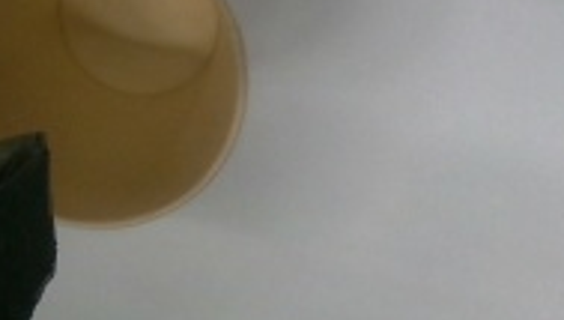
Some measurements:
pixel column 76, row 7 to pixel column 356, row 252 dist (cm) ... 13.7
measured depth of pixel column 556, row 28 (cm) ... 22.2
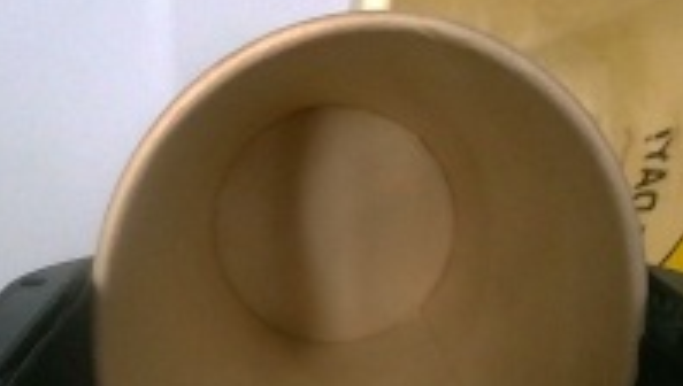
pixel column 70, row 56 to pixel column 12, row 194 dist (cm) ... 7.0
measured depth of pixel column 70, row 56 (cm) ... 34.8
